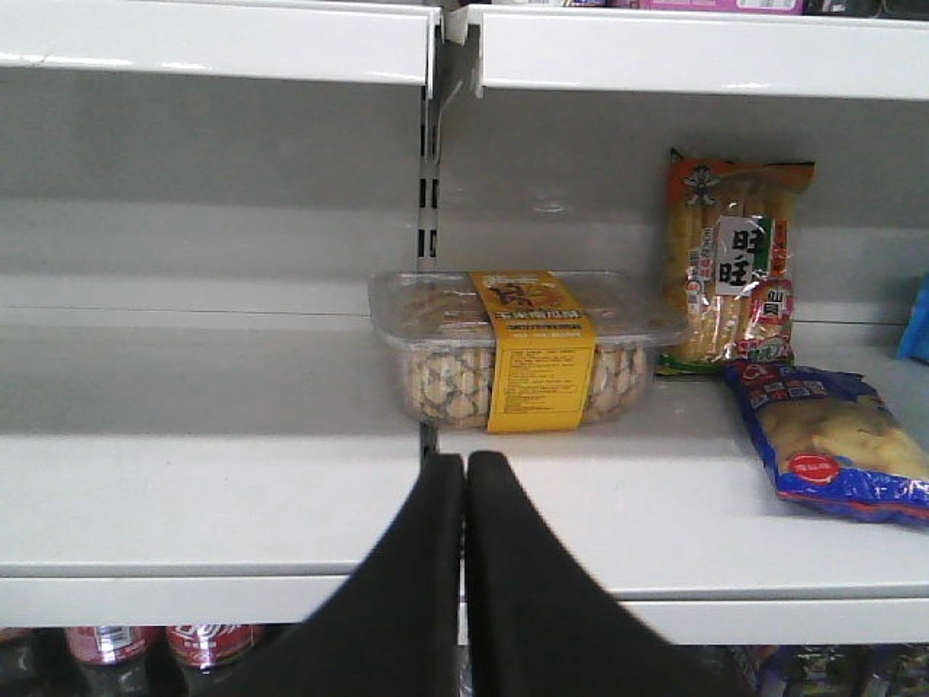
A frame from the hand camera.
Q1. Is the yellow label beyond where the jaws end up after a 200 mm advance along their pointing direction? True or false?
A1. true

